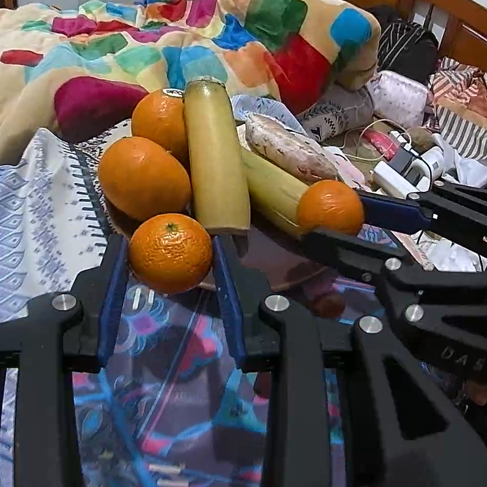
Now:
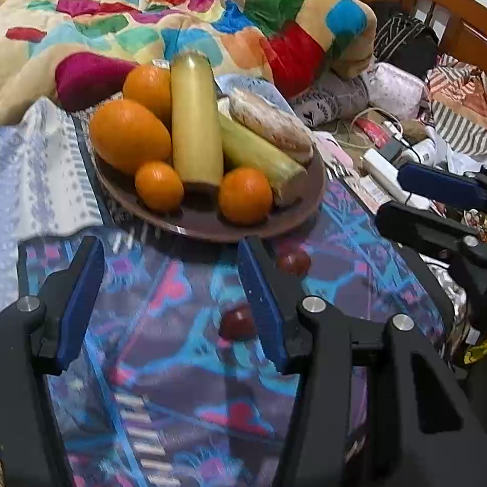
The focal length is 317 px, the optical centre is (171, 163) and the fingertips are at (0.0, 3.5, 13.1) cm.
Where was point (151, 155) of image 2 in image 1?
[171, 200]
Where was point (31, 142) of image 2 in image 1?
[33, 184]
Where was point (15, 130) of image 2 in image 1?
[14, 170]
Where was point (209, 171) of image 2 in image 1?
[236, 215]
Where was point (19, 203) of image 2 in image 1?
[24, 255]
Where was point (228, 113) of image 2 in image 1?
[246, 144]
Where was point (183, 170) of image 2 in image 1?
[207, 215]
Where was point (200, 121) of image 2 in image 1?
[222, 158]
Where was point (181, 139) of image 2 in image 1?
[202, 180]
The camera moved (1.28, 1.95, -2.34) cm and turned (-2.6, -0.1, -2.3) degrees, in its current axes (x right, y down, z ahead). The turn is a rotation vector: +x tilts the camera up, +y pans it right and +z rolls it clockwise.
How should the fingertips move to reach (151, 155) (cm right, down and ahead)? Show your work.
Same point in image 1: (171, 200)
Lens distortion: small
With the camera's turn undone = (171, 200) rotated by (2.6, 0.1, 2.3) degrees = (170, 185)
Parallax in y = 185 − 155 = 30 px
Pixels from centre = 185 − 163 = 22 px
Depth = (focal length × move down − pixels from centre × move ahead) ÷ parallax = (317 × 1.95 − 22 × (-2.34)) ÷ 30 = (618.15 − (-51.48)) ÷ 30 = 669.63 ÷ 30 = 22.3 cm
Right of the camera = (x − centre x) × depth ÷ focal length = (151 − 171) × 22.3 ÷ 317 = -1.4 cm
Down from the camera = (y − centre y) × depth ÷ focal length = (155 − 163) × 22.3 ÷ 317 = -0.6 cm
From the fingertips = (right, down, depth) − fingertips = (-1.4, -0.6, 22.3) − (0.0, 3.5, 13.1) = (-1.4, -4.1, 9.2) cm
Between the fingers? no
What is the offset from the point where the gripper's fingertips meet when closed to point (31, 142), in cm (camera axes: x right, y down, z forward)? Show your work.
Same point in image 1: (33, 184)
Lens distortion: too large to triangulate
Depth ≈ 25.5 cm
Right of the camera ≈ -12.1 cm
Down from the camera ≈ -1.8 cm
From the fingertips = (right, down, depth) − fingertips = (-12.1, -1.8, 25.5) − (0.0, 3.5, 13.1) = (-12.1, -5.3, 12.4) cm
Between the fingers? no
